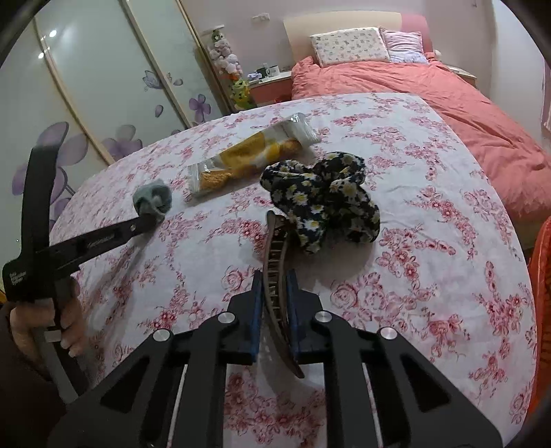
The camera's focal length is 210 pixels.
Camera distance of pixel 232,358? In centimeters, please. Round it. I'd say 6 cm.
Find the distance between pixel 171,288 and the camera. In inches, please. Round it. It's about 6 in away.
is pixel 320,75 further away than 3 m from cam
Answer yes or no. no
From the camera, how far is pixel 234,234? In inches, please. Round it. It's 7 in away.
